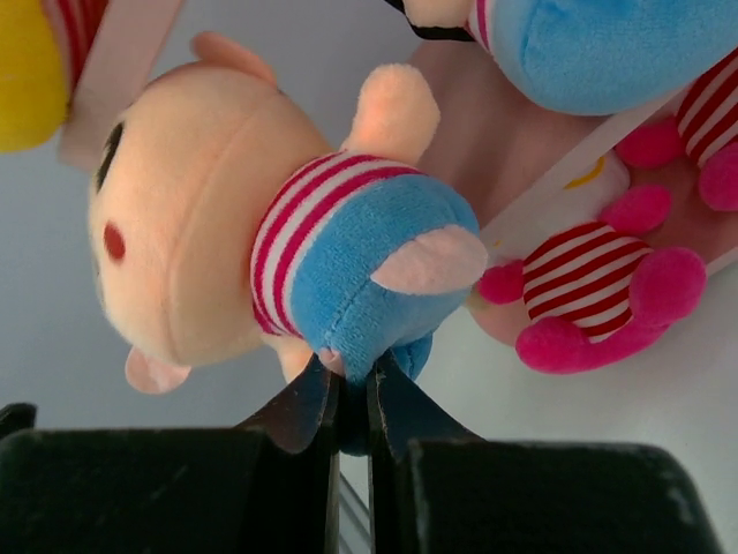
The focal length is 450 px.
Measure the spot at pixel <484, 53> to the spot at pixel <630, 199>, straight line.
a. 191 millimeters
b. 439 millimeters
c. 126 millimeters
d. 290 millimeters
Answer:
c
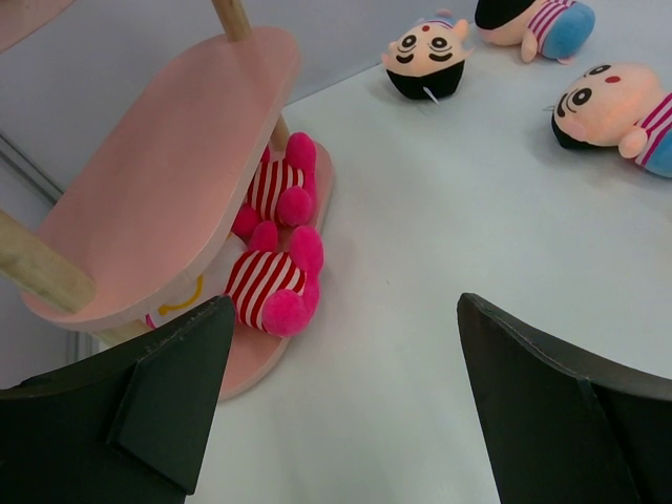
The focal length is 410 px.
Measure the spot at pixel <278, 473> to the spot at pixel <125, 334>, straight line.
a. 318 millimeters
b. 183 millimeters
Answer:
b
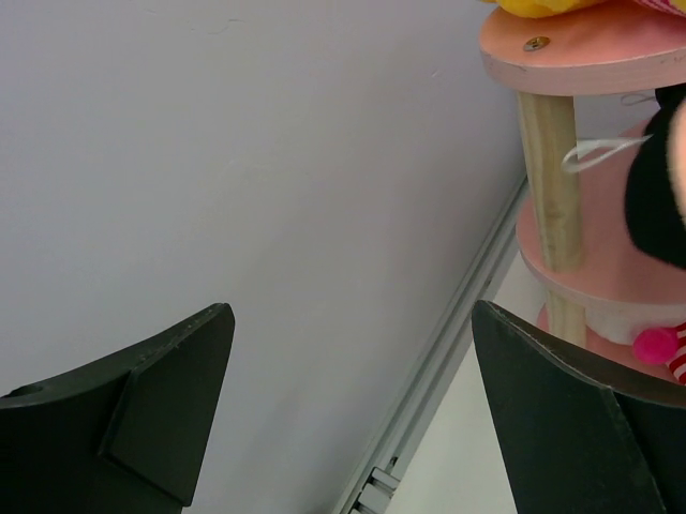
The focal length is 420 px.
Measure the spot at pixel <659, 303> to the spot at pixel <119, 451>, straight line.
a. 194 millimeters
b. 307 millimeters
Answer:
b
